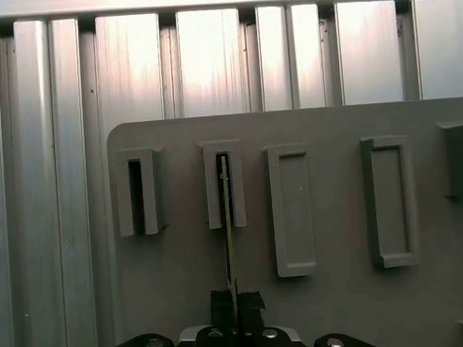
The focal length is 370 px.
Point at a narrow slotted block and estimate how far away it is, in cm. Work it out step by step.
Position in the image: (387, 162)
Edge pixels: (385, 137), (396, 266)
Apparent size = √((396 - 385)² + (266 - 137)²) = 129 px
Real size ≈ 5.8 cm
Distance = focal length × real size / apparent size = 370 × 5.8 / 129 = 16.6 cm
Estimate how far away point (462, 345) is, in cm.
17.3
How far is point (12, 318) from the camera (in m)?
0.176
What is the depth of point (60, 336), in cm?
17.6
